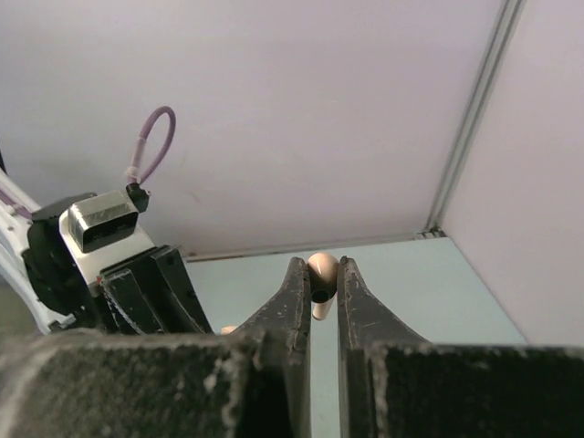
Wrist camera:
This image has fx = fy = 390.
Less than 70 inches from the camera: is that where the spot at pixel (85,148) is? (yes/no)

Yes.

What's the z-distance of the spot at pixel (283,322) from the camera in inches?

About 3.4 inches from the camera.

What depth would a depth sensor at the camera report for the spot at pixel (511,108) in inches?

About 29.3 inches from the camera.

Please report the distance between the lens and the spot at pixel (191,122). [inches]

Its depth is about 29.7 inches.

